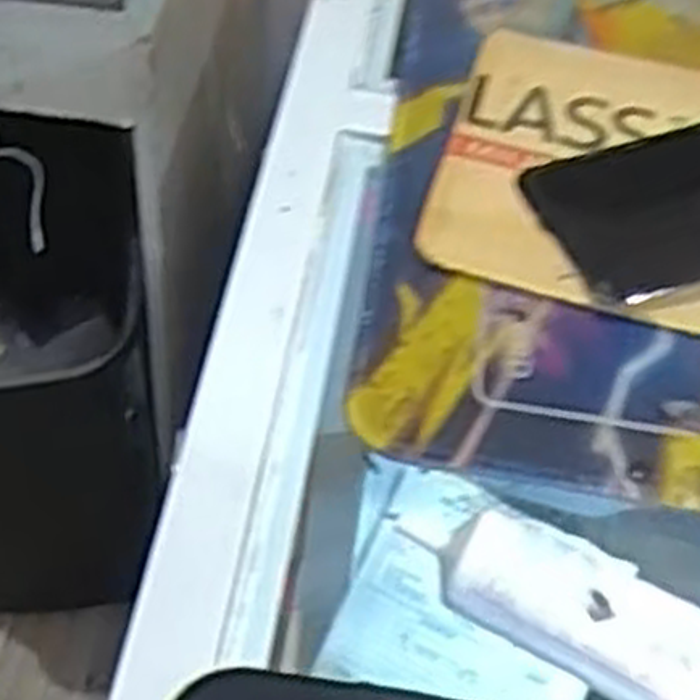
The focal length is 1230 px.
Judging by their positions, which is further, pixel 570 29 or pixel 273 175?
pixel 570 29

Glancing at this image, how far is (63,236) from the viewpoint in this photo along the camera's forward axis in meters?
1.31

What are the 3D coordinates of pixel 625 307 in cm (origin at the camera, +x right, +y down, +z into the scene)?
(9.1, -1.5, 42.1)

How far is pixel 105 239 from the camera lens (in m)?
1.32

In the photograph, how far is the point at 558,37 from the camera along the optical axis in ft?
1.69

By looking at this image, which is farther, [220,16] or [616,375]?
[220,16]

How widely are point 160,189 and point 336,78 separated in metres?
0.69

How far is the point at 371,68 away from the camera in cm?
49.6

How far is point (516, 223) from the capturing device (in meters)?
0.44

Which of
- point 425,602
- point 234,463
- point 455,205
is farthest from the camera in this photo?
point 425,602

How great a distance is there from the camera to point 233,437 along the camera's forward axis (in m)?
0.38

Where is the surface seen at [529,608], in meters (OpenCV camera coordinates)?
(0.045, 0.065, 0.327)

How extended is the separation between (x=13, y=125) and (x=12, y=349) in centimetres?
51.1

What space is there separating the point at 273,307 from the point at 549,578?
0.14 metres

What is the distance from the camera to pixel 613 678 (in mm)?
325

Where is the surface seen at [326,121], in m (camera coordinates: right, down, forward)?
(-0.009, -0.089, 0.474)

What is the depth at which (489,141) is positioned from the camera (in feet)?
1.54

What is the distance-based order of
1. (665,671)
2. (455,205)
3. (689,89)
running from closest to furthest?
(665,671)
(455,205)
(689,89)

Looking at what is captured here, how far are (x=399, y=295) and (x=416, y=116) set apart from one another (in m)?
0.09

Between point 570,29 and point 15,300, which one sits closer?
point 570,29

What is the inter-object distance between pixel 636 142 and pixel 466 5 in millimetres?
105

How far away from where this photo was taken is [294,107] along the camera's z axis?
476 millimetres

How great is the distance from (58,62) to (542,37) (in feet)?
2.00
